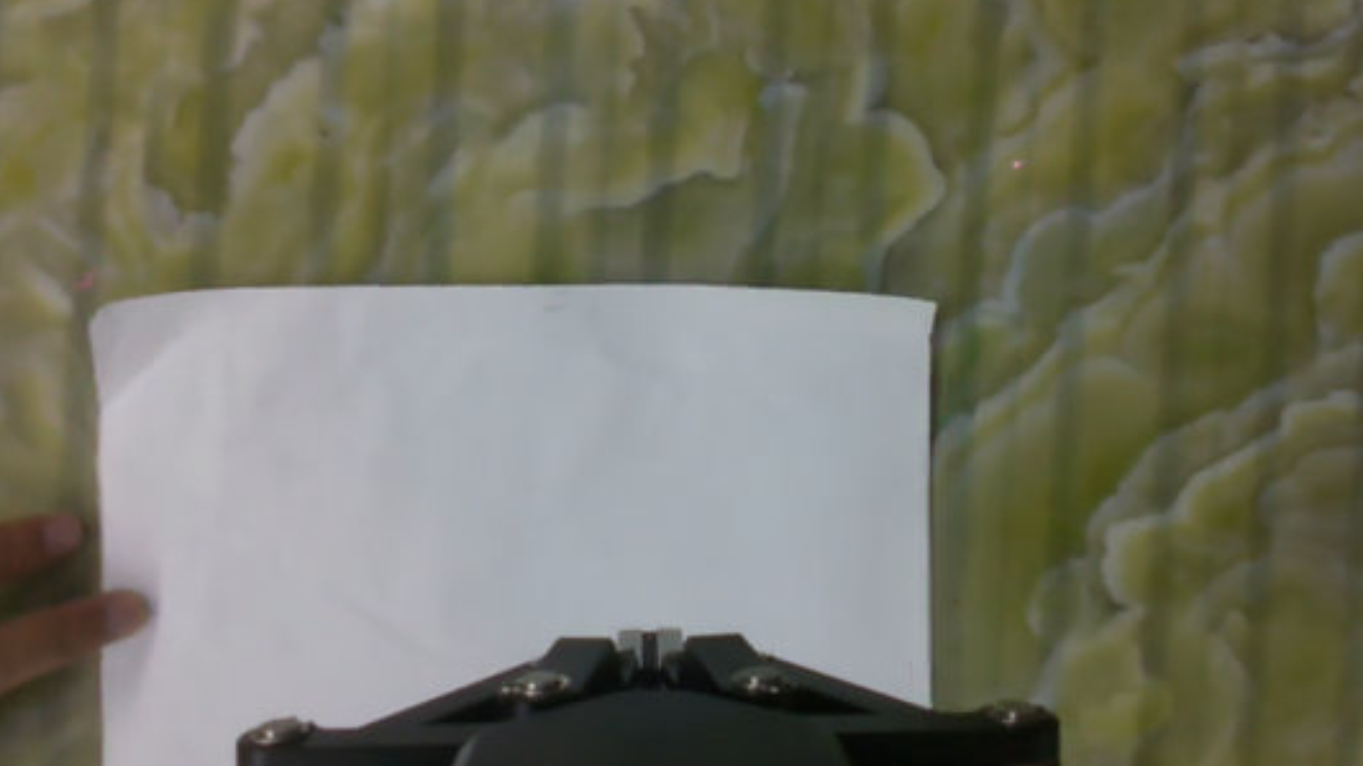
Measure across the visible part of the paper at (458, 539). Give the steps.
True size ≈ 29.6 cm
Edges: (104, 549), (926, 526)
Size in pixels = √((926 - 104)² + (549 - 526)²) = 822 px
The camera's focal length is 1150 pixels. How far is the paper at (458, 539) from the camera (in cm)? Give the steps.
Depth = focal length · true size / size in pixels = 1150 · 29.6 / 822 = 41.4 cm
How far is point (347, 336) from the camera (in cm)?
41.5
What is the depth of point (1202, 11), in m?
0.445
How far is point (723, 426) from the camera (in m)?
0.427
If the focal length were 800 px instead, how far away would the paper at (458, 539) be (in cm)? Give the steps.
Depth = focal length · true size / size in pixels = 800 · 29.6 / 822 = 28.8 cm
